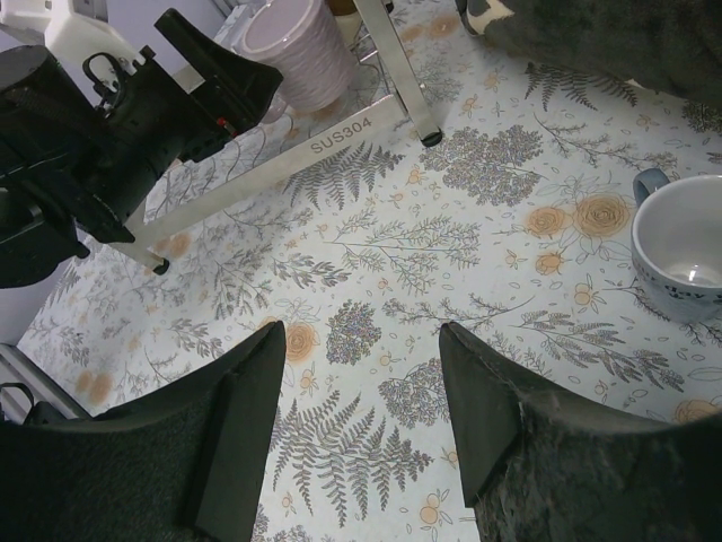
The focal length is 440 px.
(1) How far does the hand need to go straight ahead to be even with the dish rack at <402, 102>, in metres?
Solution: 0.310 m
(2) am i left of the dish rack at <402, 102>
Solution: Yes
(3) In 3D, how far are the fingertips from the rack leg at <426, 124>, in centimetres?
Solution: 34.6 cm
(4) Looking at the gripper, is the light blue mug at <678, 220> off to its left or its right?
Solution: Right
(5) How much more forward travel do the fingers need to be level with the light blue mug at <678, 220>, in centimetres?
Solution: 11.3 cm
